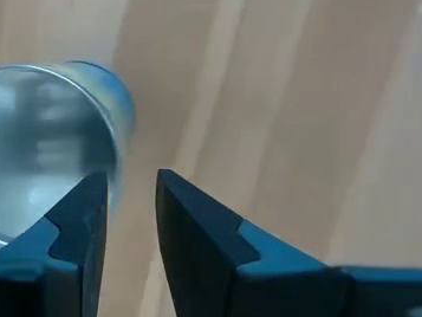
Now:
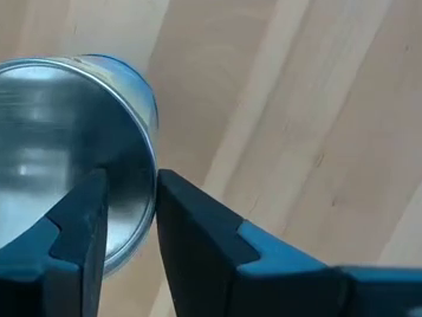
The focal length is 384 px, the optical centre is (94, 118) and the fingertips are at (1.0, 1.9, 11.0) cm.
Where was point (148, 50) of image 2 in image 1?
[112, 47]
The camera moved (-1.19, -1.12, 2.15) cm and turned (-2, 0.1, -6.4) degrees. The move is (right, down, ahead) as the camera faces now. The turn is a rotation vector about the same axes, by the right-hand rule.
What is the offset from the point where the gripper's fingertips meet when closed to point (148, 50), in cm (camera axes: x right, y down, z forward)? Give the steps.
Same point in image 1: (112, 47)
Lens distortion: small
Corrected for the turn = (112, 47) rotated by (2, -0.1, 6.4) degrees = (120, 36)
Disparity in x = 120 − 148 = -28 px
Pixels from centre = 120 − 94 = 26 px
Depth = (focal length × move right − pixels from centre × move ahead) / disparity = (384 × (-1.19) − 26 × 2.15) / (-28) = (-456.96 − 55.9) / (-28) = -512.86 / (-28) = 18.3 cm
Right of the camera = (x − centre x) × depth / focal length = (148 − 94) × 18.3 / 384 = 2.6 cm
Down from the camera = (y − centre y) × depth / focal length = (50 − 118) × 18.3 / 384 = -3.2 cm
From the fingertips = (right, down, depth) − fingertips = (2.6, -3.2, 18.3) − (1.0, 1.9, 11.0) = (1.6, -5.1, 7.3) cm
Between the fingers? no
